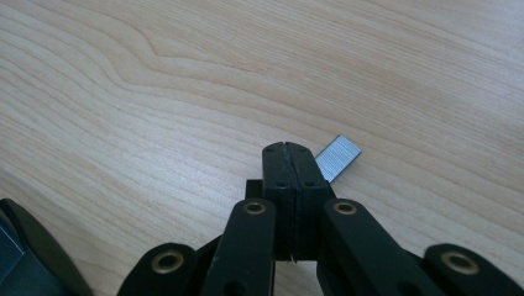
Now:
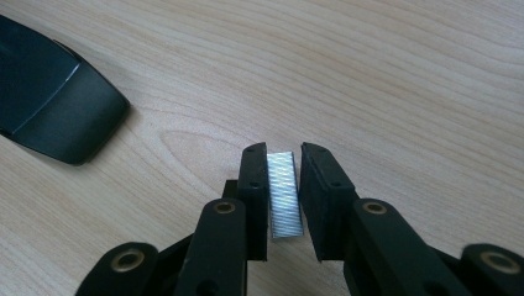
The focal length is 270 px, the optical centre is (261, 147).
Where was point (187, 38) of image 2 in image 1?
[170, 191]
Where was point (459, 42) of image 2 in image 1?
[499, 205]
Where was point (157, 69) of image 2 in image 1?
[131, 235]
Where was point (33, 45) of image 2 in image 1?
out of view
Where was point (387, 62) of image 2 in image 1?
[415, 232]
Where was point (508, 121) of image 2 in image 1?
out of view
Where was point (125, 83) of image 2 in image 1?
[89, 255]
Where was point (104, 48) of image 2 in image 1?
[69, 202]
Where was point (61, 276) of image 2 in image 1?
out of view
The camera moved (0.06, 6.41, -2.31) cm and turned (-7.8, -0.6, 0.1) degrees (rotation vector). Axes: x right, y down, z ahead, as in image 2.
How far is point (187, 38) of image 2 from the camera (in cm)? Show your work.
Same point in image 1: (170, 191)
Lens distortion: small
Corrected for the turn = (170, 191) rotated by (7.8, 0.6, -0.1) degrees = (174, 154)
Parallax in y = 154 - 38 = 116 px
Pixels from centre = 154 - 147 = 7 px
Depth = (focal length * move down - pixels from centre * move ahead) / parallax = (270 * 6.41 - 7 * (-2.31)) / 116 = (1730.7 - (-16.17)) / 116 = 1746.87 / 116 = 15.1 cm
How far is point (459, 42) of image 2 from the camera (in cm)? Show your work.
Same point in image 1: (499, 205)
Lens distortion: small
Corrected for the turn = (499, 205) rotated by (7.8, 0.6, -0.1) degrees = (499, 167)
Parallax in y = 167 - 42 = 125 px
Pixels from centre = 167 - 147 = 20 px
Depth = (focal length * move down - pixels from centre * move ahead) / parallax = (270 * 6.41 - 20 * (-2.31)) / 125 = (1730.7 - (-46.2)) / 125 = 1776.9 / 125 = 14.2 cm
